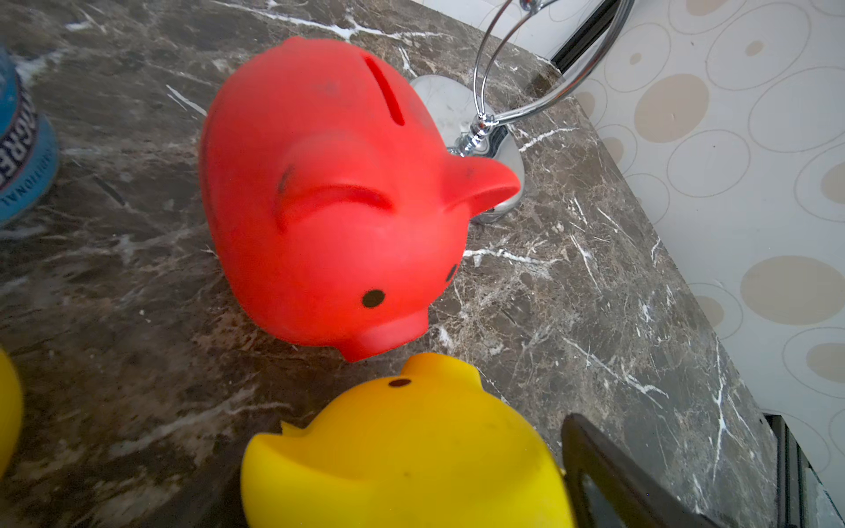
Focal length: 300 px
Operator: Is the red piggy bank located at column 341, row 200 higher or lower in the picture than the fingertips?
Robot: higher
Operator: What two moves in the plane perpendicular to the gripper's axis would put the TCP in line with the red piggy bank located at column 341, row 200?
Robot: left 2.1 cm, up 6.6 cm
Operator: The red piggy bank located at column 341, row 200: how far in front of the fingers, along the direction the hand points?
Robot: 1.5 cm
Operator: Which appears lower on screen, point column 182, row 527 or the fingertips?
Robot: point column 182, row 527
